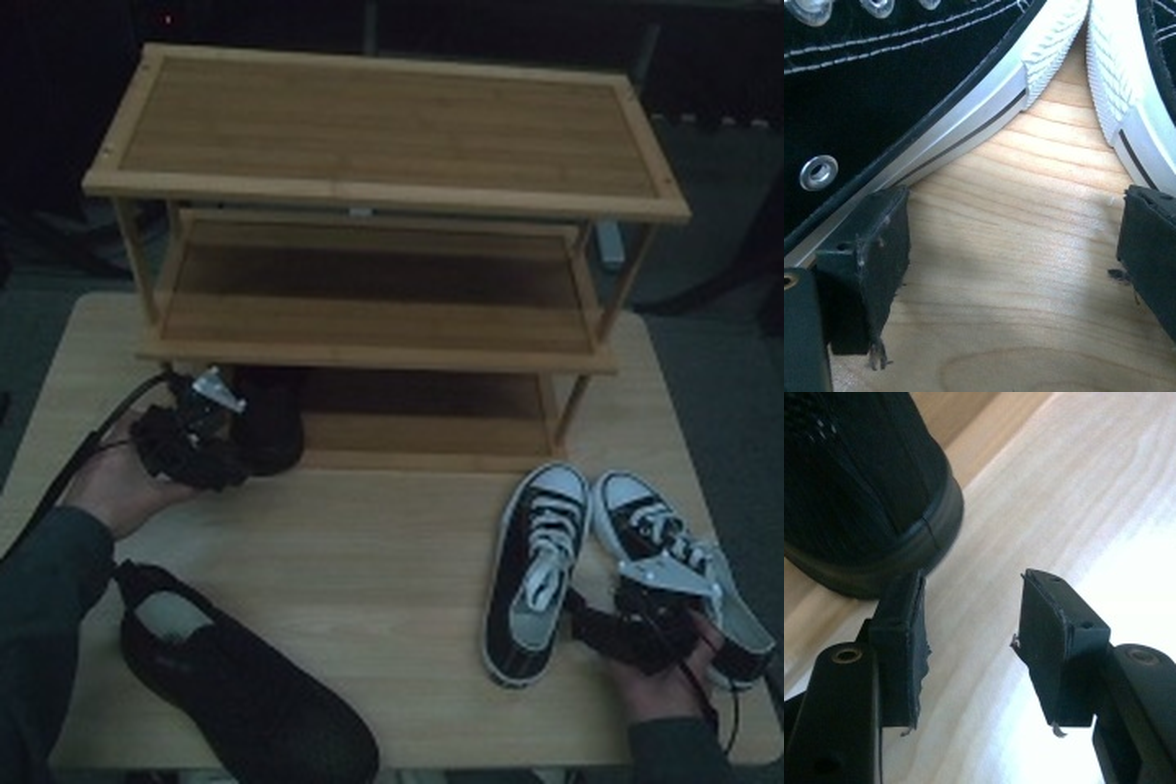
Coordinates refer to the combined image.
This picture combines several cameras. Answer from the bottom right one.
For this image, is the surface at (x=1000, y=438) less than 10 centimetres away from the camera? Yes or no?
No
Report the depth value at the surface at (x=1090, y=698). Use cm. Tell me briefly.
The depth of the surface at (x=1090, y=698) is 8.2 centimetres.
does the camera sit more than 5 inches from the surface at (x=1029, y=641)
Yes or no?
No
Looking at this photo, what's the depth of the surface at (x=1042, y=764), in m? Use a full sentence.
Looking through the camera, the surface at (x=1042, y=764) is about 0.172 metres away.
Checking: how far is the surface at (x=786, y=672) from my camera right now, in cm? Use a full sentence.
The distance from the camera to the surface at (x=786, y=672) is 16.3 centimetres.
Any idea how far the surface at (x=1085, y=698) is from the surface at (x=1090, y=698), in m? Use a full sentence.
In the real scene, the surface at (x=1085, y=698) and the surface at (x=1090, y=698) are separated by 0.001 metres, point to point.
